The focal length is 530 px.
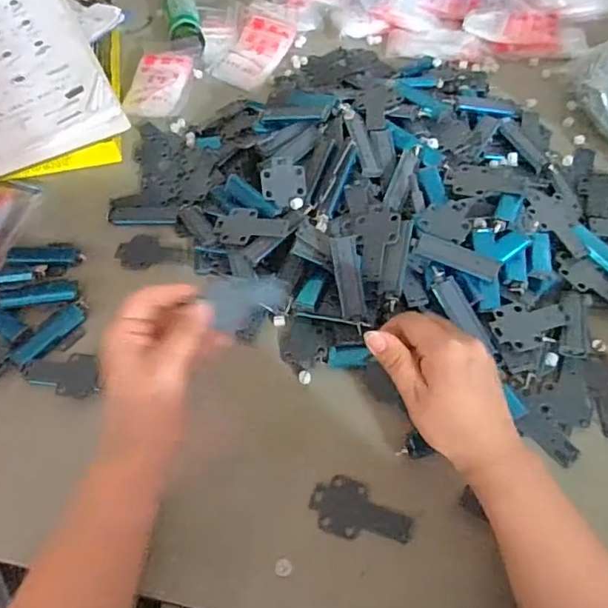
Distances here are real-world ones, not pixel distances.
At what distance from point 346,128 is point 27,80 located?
0.34m

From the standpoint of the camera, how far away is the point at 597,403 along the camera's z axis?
466 mm

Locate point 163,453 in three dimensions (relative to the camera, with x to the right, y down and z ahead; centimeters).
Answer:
(-10.0, 10.6, 37.7)

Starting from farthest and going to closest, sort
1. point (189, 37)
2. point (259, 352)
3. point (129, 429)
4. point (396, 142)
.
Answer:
point (189, 37) > point (396, 142) > point (259, 352) > point (129, 429)

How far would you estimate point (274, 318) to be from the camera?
0.51 meters

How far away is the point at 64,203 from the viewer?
606 millimetres

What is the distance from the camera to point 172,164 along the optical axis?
62.7 centimetres

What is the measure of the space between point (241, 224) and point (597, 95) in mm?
431

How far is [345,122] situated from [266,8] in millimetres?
333

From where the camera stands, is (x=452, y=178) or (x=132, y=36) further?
(x=132, y=36)

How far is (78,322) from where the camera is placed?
514 millimetres

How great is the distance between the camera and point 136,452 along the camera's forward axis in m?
0.36

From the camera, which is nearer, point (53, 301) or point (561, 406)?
point (561, 406)

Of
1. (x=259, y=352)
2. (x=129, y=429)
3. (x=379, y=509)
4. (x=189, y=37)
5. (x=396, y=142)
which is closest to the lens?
(x=129, y=429)

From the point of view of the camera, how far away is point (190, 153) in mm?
634

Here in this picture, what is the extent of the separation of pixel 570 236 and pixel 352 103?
268 millimetres

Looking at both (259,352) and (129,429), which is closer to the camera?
(129,429)

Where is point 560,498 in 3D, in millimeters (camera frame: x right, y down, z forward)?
(163, 124, 353)

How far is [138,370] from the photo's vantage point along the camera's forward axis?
369 mm

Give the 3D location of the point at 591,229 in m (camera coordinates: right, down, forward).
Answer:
(0.287, -0.075, 0.549)

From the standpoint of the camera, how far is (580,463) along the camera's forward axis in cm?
44.0

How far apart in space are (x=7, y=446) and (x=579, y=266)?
0.55 m

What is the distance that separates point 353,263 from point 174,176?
0.850 feet
